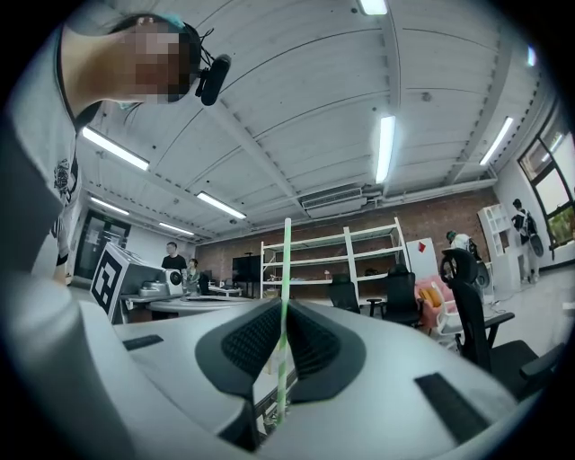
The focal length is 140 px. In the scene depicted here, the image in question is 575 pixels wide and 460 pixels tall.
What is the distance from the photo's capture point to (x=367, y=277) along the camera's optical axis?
6.329ft

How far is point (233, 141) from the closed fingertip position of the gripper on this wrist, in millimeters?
1954

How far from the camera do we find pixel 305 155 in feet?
5.952

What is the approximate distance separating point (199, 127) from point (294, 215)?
2702 mm

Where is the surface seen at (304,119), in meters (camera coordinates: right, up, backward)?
(0.199, 1.242, -1.303)

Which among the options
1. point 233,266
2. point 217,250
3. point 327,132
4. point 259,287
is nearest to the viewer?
point 327,132

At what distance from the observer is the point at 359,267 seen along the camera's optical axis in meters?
2.429

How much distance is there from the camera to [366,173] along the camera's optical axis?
2.120 m

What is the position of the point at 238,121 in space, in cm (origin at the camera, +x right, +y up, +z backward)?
(-54.5, 122.0, -126.6)

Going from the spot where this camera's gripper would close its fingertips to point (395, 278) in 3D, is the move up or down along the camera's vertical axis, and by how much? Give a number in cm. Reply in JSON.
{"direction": "down", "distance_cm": 66.5}

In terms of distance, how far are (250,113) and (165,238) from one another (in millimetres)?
4920

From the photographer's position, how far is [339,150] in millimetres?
1704

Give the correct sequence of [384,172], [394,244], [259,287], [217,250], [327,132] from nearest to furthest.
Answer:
[327,132] < [384,172] < [394,244] < [259,287] < [217,250]

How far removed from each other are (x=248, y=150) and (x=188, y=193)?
5.859 feet

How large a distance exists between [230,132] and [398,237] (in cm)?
299.8

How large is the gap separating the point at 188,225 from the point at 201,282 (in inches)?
77.63

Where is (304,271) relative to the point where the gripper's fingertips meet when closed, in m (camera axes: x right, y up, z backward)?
(0.394, -0.892, -2.828)

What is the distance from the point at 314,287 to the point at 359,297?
90.2 centimetres

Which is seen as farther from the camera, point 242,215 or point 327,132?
point 242,215

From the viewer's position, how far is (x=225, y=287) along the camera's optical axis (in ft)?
11.217

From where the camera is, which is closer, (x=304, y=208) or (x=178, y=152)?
(x=178, y=152)

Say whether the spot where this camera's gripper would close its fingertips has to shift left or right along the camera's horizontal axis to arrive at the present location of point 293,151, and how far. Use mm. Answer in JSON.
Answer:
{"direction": "right", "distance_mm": 100}

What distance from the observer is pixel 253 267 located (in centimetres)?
315.5

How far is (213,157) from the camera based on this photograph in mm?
1712

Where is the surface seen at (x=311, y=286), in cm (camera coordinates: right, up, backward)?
(51.5, -119.1, -270.5)

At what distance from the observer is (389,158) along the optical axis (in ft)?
4.491

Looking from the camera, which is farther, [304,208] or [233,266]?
[233,266]
